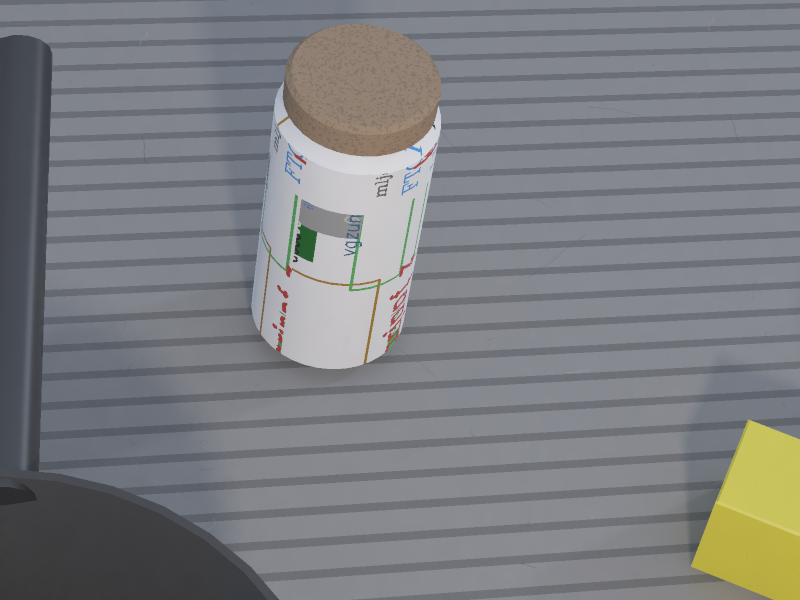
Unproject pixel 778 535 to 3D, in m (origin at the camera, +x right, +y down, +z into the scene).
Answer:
(0.137, 0.085, 0.865)

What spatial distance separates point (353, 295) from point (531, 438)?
0.093 meters

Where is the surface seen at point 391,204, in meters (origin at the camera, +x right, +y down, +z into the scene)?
(-0.003, -0.034, 0.864)

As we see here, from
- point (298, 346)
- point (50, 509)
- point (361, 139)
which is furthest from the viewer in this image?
point (298, 346)

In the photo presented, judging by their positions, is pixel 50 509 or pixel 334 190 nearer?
pixel 50 509

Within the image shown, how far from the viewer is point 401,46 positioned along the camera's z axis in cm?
86.3

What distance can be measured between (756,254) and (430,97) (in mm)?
217

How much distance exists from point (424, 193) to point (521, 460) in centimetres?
11.5

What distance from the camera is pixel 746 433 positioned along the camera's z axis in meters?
0.887

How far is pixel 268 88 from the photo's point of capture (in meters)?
1.034

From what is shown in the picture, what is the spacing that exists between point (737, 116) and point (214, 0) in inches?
9.35

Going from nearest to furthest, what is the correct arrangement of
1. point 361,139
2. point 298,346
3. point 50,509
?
point 50,509, point 361,139, point 298,346

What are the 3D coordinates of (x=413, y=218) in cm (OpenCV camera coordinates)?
(0.5, -3.0, 88.2)

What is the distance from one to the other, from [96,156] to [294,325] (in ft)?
0.447

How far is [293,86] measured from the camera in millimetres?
844

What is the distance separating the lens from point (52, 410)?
90.8 cm

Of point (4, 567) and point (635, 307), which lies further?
point (635, 307)

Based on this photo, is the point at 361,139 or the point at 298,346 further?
the point at 298,346

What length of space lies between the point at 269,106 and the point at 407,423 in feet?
0.576

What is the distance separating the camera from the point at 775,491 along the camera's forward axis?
871 mm

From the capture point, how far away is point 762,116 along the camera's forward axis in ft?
3.478

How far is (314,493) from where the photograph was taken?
898 millimetres

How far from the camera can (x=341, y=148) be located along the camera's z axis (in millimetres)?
841
